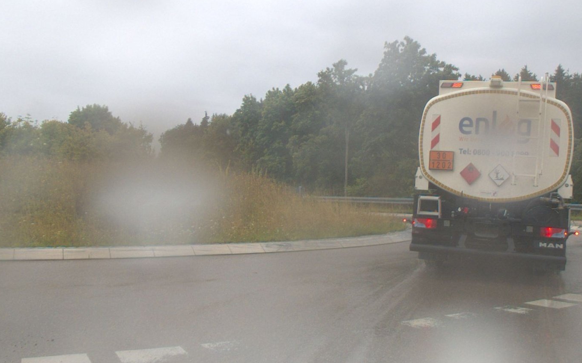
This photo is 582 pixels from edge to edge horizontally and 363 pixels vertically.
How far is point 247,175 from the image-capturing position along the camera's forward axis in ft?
51.6

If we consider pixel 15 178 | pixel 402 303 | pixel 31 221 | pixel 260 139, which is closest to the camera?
pixel 402 303

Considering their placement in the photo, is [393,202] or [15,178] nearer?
[393,202]

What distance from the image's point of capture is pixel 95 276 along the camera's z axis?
14.9m

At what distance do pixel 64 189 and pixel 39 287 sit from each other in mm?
2000

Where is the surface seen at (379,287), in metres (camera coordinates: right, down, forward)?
(1.30, 1.49, 10.11)

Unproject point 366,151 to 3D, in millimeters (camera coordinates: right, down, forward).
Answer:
(1217, -457, 11078)

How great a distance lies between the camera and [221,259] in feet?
50.8

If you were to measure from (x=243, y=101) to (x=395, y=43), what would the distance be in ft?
17.7

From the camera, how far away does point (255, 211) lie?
15629 mm

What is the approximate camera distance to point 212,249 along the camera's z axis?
15.5 meters

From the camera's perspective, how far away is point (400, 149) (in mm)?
11026

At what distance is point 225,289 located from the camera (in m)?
15.5

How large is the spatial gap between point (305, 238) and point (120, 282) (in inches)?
163

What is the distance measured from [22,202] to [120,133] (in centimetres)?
283

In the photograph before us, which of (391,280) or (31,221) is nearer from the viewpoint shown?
(391,280)

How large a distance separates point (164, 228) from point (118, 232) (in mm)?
990

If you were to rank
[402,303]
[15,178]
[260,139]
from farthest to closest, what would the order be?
[15,178]
[260,139]
[402,303]

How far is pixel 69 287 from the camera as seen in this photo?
578 inches

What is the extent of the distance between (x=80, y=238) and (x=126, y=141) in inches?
86.3

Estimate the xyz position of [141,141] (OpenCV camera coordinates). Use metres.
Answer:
(-3.32, -0.85, 15.51)

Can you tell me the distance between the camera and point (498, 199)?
34.9 feet

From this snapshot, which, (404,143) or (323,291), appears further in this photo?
(323,291)
